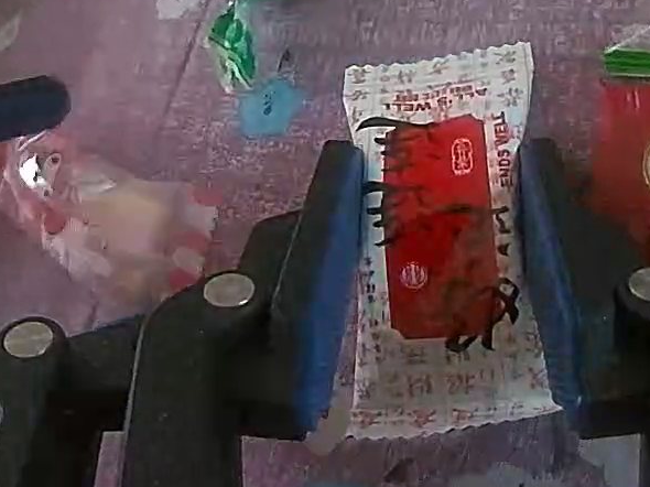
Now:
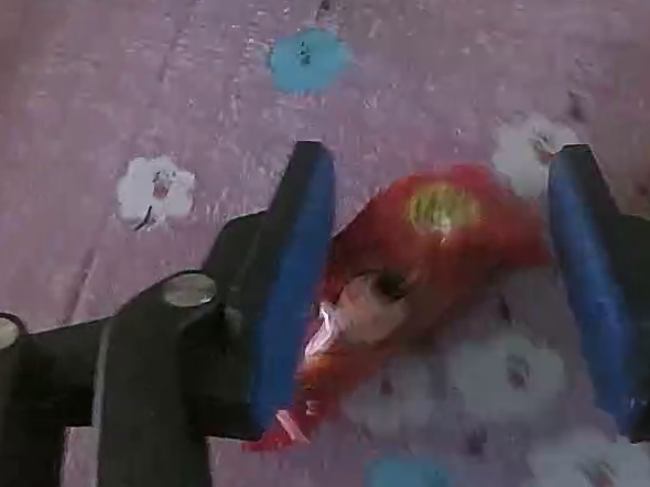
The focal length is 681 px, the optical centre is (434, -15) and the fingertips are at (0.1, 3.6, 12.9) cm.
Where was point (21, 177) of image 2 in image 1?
[54, 235]
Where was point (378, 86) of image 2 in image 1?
[326, 125]
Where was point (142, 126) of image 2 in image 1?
[143, 182]
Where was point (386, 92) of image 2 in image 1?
[333, 129]
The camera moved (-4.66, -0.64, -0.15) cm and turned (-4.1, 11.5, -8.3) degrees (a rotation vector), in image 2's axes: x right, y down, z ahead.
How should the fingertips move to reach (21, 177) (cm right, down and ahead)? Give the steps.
In image 1: (54, 235)
Lens distortion: too large to triangulate
Depth ≈ 14.7 cm
Right of the camera ≈ -10.7 cm
Down from the camera ≈ 5.0 cm
Offset = (right, down, depth) - fingertips = (-10.7, 5.0, 14.7) - (0.1, 3.6, 12.9) = (-10.8, 1.4, 1.8) cm
Between the fingers? no
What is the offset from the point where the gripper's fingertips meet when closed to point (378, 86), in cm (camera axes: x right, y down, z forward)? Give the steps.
In image 1: (326, 125)
Lens distortion: small
Without the rotation = (326, 125) rotated by (4.1, -11.5, 8.3) degrees = (165, 53)
Shift in x = 165 - 378 = -213 px
Pixels from centre = 165 - 434 = -269 px
Depth = (focal length × move right - pixels from centre × move ahead) / shift = (681 × (-4.66) - (-269) × (-0.15)) / (-213) = (-3173.46 - 40.35) / (-213) = -3213.81 / (-213) = 15.1 cm
Right of the camera = (x - centre x) × depth / focal length = (378 - 434) × 15.1 / 681 = -1.2 cm
Down from the camera = (y - centre y) × depth / focal length = (86 - (-15)) × 15.1 / 681 = 2.2 cm
Offset = (right, down, depth) - fingertips = (-1.2, 2.2, 15.1) - (0.1, 3.6, 12.9) = (-1.3, -1.4, 2.2) cm
Between the fingers? no
